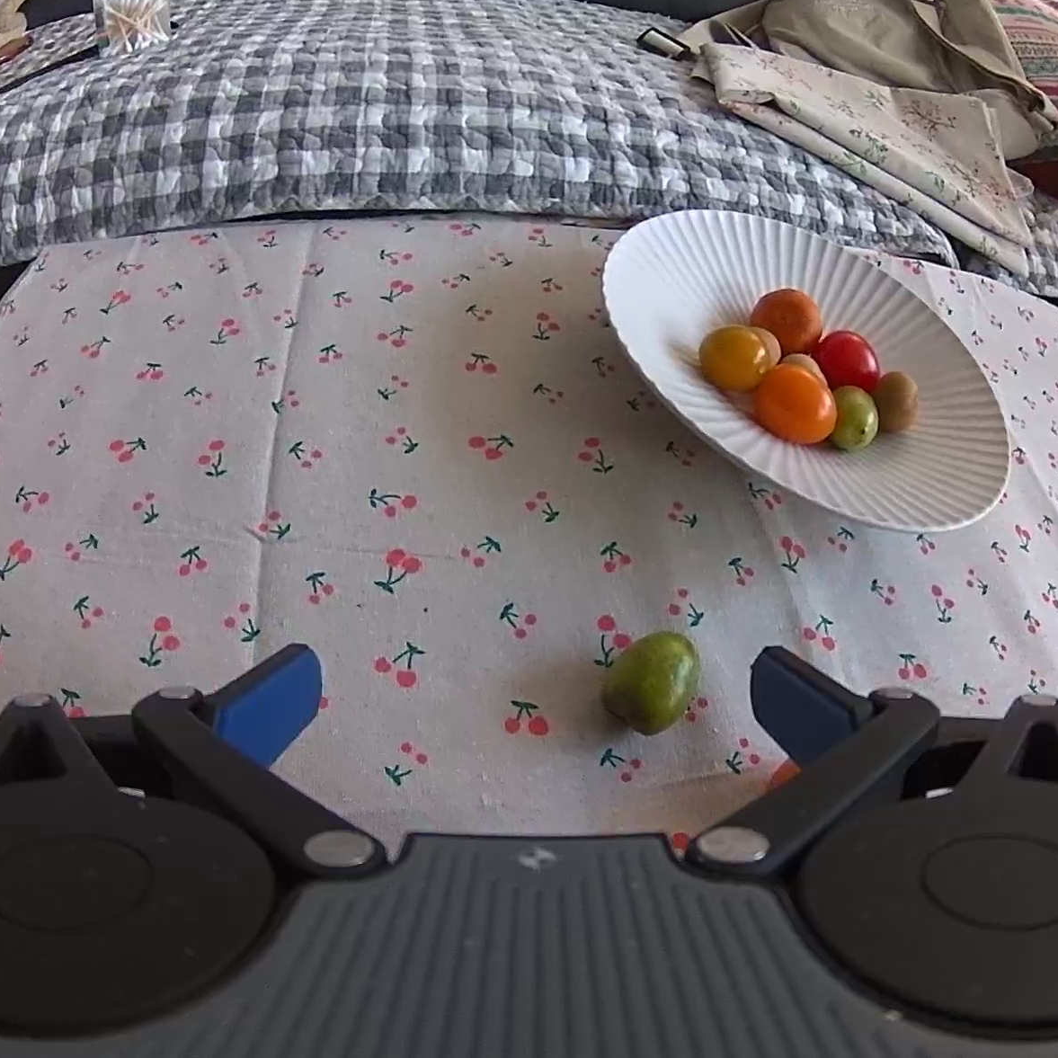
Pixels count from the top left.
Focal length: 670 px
> Suppose the image were accidentally flipped horizontally. Would the red tomato at x=846, y=358 then show up to the right or left of the green fruit at x=651, y=682?
Left.
> Which is safer from a crop that removes the bottom part of the photo, the green fruit at x=651, y=682 or the orange tomato at x=795, y=406?
The orange tomato.
> Imagine walking toward the camera from a point far beyond both objects along its line of sight. Which would you reach first, the red tomato at x=846, y=358 or the green fruit at x=651, y=682?
The red tomato.
